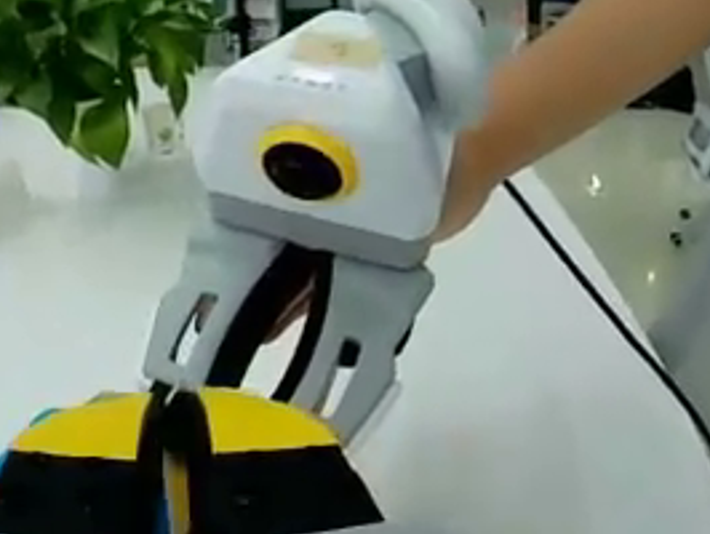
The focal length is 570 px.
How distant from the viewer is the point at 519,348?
1.378 feet

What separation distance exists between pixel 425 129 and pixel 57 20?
20.28 inches

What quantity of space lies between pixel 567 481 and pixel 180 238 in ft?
1.420

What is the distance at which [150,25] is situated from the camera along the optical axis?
54.5 centimetres

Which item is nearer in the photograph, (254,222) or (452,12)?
(452,12)

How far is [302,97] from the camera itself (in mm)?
135

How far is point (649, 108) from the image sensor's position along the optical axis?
16.294 feet

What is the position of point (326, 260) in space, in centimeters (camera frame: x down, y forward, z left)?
(-0.2, 18.9, 0.9)

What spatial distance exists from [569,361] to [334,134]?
0.333 metres

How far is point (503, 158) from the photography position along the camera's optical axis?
0.240 metres

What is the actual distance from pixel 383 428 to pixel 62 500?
0.946ft

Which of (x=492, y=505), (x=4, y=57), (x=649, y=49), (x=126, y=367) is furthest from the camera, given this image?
(x=4, y=57)

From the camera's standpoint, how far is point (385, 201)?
15.6 centimetres

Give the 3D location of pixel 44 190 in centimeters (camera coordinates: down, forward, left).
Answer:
(-9.1, 65.2, 40.3)

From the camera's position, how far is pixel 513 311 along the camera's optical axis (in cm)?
46.5

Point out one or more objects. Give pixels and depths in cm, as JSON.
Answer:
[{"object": "potted plant", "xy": [65, 44], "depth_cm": 49.1}]

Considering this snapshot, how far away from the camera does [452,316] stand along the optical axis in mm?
459

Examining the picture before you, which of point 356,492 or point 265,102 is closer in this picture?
point 356,492
